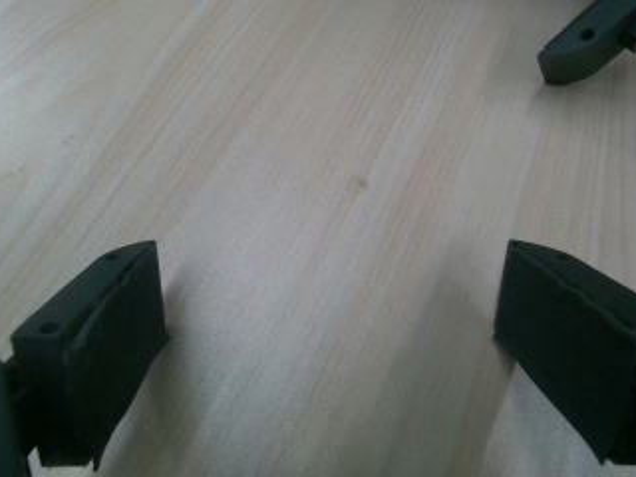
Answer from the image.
**Question:** Relative to the camera, is the spot at pixel (0,320) nearer than the spot at pixel (102,422)? True or false?
**Answer:** false

**Question:** what depth is the spot at pixel (334,193) at
Answer in inches.
**Answer:** 4.8 in

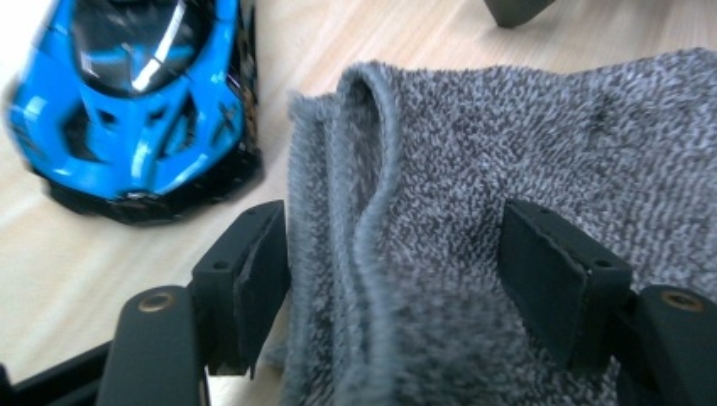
**Question:** Relative to the camera, is the spot at pixel (337,327) nearer than the spot at pixel (364,129)? True or false?
**Answer:** true

**Question:** what depth is the spot at pixel (83,234) at
Answer in inches.
**Answer:** 4.5 in

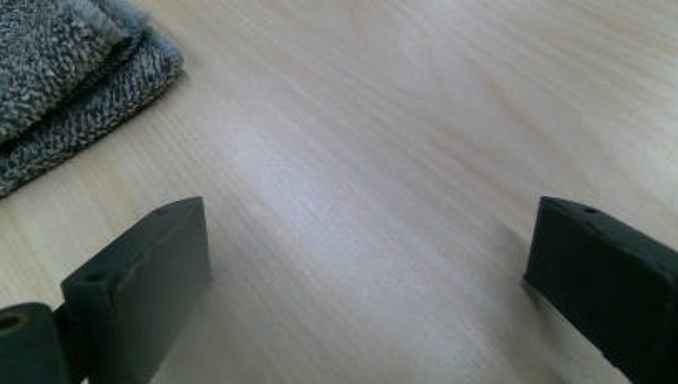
**Question:** Relative to the camera, is the spot at pixel (127,150) nearer than the spot at pixel (497,29)? True or false?
**Answer:** true

**Question:** what depth is the spot at pixel (324,315) at
Answer in inches.
**Answer:** 3.7 in

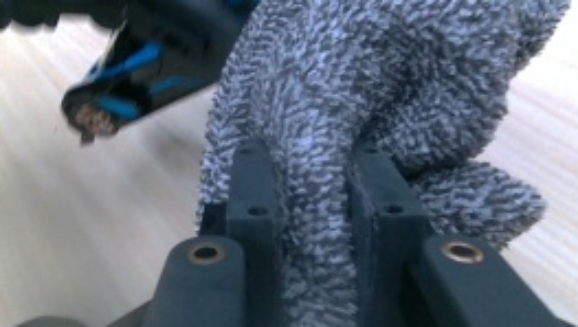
**Question:** Relative to the camera, is the spot at pixel (51,69) nearer than the spot at pixel (357,14)? True or false?
**Answer:** false

**Question:** what depth is the spot at pixel (29,82) at
Answer in inches.
**Answer:** 12.7 in

